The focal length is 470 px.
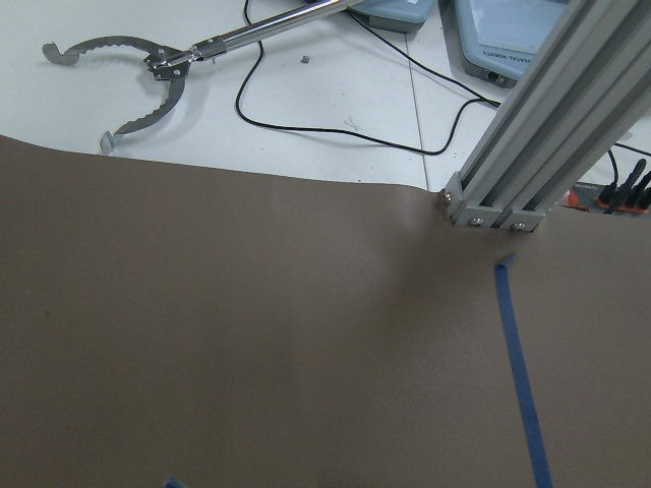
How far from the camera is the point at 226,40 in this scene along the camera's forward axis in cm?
48.6

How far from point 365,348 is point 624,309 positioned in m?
0.189

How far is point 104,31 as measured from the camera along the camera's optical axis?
0.534 meters

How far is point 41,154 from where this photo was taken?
31.9cm

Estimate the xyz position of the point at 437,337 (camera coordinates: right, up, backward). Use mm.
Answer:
(69, -56, -292)

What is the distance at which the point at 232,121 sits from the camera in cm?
49.5

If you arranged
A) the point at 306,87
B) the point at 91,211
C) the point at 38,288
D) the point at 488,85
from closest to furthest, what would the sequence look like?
1. the point at 38,288
2. the point at 91,211
3. the point at 306,87
4. the point at 488,85

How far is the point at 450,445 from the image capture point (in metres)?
0.260

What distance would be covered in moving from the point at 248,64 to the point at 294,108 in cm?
8.3

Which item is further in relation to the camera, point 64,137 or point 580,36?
point 64,137

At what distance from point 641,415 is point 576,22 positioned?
9.18 inches

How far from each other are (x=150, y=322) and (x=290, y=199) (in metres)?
0.122

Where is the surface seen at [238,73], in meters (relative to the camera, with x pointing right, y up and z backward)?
(-0.099, 0.196, -0.535)

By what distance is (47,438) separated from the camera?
0.232 meters

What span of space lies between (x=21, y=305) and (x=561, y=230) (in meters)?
0.360

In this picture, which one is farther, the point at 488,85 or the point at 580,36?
the point at 488,85

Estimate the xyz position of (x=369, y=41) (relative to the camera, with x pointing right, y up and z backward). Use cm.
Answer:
(5.6, 26.3, -60.5)

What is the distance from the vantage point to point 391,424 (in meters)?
0.261

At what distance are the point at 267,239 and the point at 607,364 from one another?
0.234m

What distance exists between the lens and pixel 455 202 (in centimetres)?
34.3

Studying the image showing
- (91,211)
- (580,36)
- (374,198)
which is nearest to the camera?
(580,36)

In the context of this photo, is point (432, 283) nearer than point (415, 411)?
No

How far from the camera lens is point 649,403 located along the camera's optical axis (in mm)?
294
